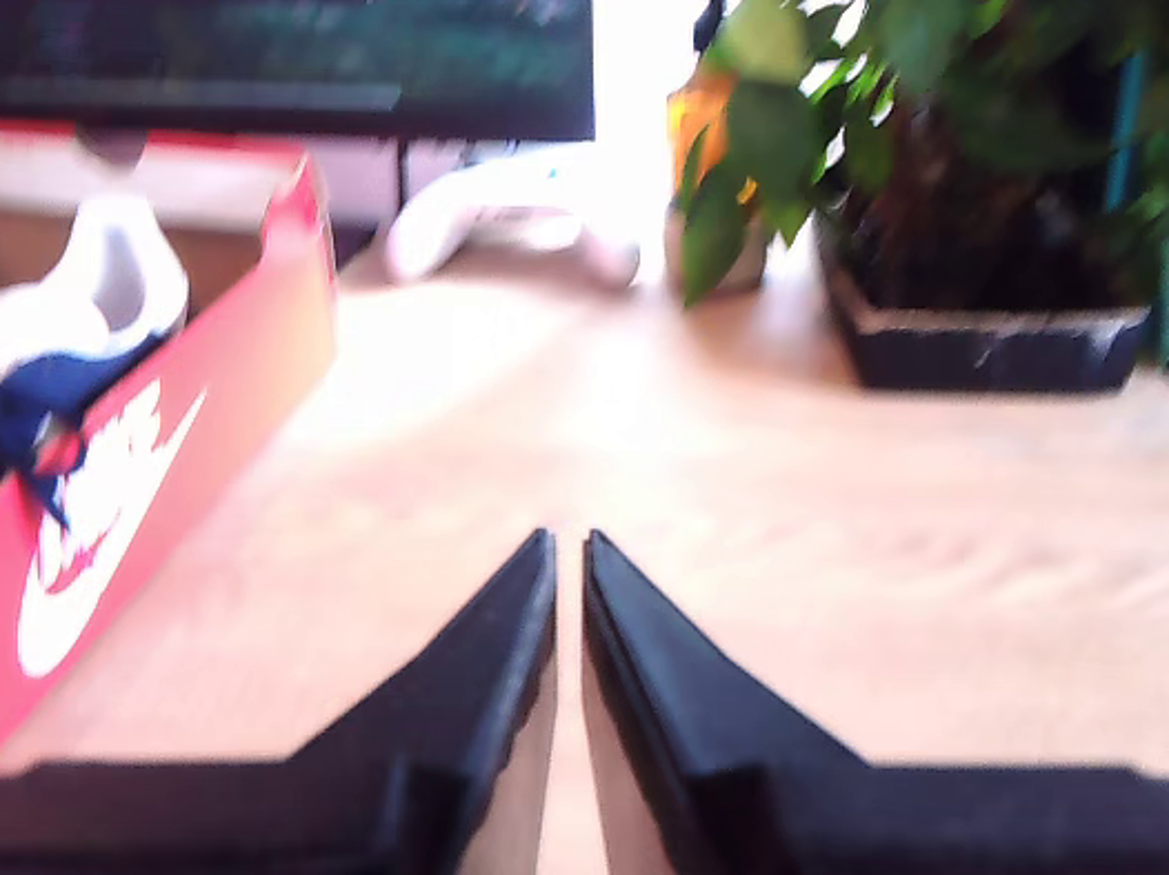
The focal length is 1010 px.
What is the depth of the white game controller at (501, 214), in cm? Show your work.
Real span ≈ 12.8 cm
Endpoints: (402, 211), (610, 218)
Span in the image = √((610 − 402)² + (218 − 211)²) = 208 px
Distance from the camera = focal length × real span ÷ span in the image = 1010 × 12.8 ÷ 208 = 62.2 cm
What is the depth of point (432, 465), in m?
0.435
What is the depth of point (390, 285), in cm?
60.7
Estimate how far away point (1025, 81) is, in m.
0.432
